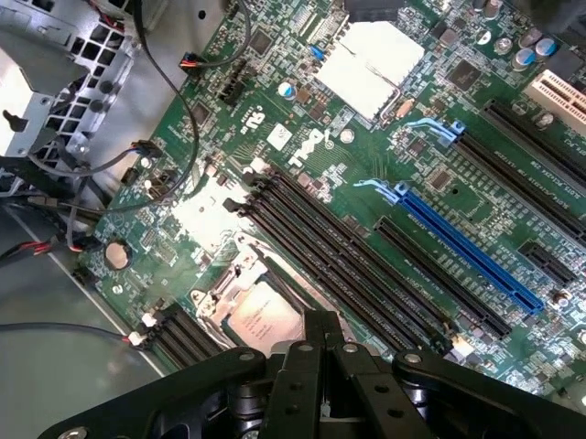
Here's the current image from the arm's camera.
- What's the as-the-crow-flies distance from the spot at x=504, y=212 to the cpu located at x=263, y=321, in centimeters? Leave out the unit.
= 15.3
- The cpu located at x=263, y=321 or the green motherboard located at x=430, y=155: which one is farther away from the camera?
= cpu
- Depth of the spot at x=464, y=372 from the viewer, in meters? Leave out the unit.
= 0.094
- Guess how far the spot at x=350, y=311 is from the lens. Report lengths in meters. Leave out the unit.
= 0.220
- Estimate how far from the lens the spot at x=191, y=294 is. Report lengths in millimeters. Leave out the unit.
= 254
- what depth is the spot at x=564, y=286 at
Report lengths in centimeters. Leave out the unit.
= 17.6
